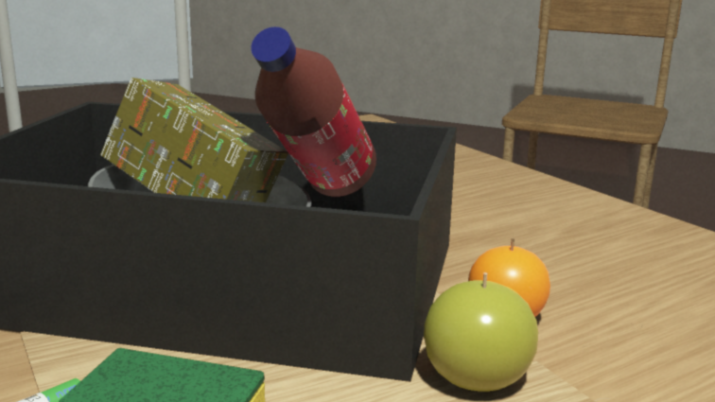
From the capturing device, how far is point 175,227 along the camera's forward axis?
22.01 inches

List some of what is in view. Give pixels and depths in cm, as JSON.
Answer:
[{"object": "box", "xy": [189, 146], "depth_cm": 65.2}, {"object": "bottle", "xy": [311, 114], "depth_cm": 61.1}]

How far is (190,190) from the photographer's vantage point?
653 mm

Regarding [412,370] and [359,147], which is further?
[359,147]

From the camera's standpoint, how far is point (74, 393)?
0.467 meters

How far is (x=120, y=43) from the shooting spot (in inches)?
72.09

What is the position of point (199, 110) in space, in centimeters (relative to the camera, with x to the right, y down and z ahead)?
(-13.3, -7.6, 67.6)

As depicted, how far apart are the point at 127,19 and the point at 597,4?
145.9cm

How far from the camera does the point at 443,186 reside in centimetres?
67.2

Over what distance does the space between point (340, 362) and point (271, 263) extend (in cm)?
8.6

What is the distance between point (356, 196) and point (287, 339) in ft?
0.834

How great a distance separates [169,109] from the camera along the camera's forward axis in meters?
0.659

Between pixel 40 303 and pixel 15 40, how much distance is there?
1321 mm

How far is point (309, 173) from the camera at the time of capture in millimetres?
695

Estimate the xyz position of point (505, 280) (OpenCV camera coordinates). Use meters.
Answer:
(0.113, 0.060, 0.613)

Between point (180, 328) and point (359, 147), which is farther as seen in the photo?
point (359, 147)

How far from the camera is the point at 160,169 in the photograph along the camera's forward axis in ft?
2.183
